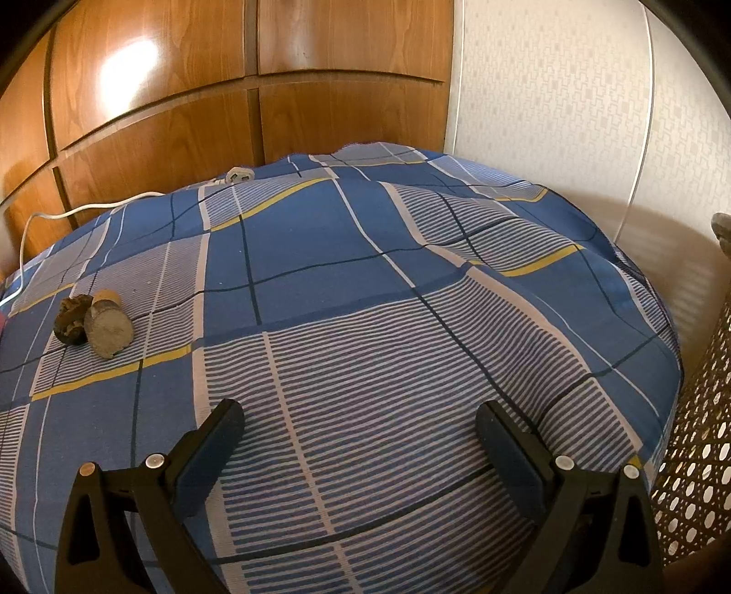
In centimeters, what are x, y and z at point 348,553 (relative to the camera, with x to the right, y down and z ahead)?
(-0.3, 7.5, 6.7)

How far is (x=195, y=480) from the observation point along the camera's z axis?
6.0cm

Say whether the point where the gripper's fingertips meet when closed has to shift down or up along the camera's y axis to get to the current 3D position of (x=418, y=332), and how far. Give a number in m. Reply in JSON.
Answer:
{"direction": "up", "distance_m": 0.029}

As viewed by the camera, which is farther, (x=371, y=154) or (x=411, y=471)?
(x=371, y=154)

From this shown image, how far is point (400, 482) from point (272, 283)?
14.0cm

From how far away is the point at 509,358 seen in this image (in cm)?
12.2

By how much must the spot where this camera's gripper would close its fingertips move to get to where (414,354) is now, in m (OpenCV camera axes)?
(0.026, -0.019, 0.006)

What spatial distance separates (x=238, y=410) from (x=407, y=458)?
67 millimetres

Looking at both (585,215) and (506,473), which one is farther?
(585,215)

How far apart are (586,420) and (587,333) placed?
9.3 cm

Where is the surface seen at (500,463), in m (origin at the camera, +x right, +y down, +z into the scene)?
(0.049, 0.051, 0.080)

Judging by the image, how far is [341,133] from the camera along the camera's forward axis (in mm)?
430

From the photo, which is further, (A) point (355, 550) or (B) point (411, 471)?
(B) point (411, 471)

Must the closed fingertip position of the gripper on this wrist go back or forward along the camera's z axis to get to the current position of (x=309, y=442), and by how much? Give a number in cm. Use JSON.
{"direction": "back", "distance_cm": 2.8}

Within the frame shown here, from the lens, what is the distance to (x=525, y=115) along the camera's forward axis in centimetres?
32.0

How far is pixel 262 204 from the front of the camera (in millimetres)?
242

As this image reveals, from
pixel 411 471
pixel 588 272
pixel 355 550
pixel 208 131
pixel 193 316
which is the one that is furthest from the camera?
pixel 208 131

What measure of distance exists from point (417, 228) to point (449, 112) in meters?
0.461

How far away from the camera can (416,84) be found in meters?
0.401

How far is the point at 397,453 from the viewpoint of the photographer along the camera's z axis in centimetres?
9.7

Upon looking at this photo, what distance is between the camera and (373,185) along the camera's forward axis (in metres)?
0.233

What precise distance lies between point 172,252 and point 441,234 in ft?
0.787

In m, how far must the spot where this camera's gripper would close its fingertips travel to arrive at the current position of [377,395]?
0.013

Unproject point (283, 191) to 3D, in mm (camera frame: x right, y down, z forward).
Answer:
(-71, -121, 241)

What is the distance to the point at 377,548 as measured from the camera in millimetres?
68

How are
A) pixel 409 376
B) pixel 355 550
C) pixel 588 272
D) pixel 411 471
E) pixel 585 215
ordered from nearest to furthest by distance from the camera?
1. pixel 355 550
2. pixel 411 471
3. pixel 409 376
4. pixel 588 272
5. pixel 585 215

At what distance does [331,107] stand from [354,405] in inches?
19.29
